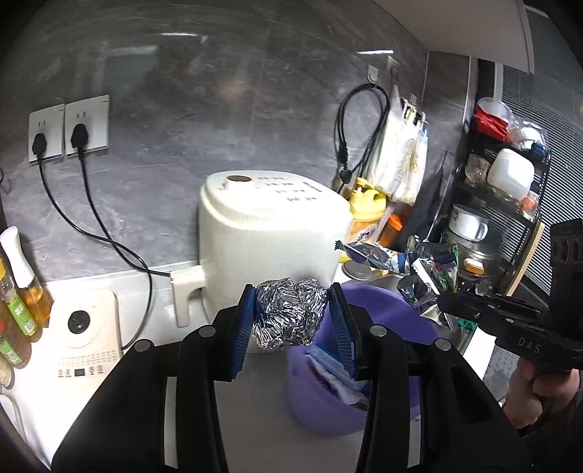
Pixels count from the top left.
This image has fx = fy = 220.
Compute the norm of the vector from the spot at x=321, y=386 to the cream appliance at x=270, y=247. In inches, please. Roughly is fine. About 6 in.
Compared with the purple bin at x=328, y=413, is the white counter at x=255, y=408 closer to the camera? no
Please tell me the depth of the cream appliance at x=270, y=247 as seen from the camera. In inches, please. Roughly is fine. Maybe 9 in.
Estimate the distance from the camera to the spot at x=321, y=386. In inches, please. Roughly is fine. It's 6 in away.
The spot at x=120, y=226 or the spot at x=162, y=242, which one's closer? Going with the spot at x=120, y=226.
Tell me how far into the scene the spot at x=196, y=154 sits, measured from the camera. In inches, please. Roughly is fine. I'd estimate 14 in.
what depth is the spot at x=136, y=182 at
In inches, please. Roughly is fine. 12 in from the camera.
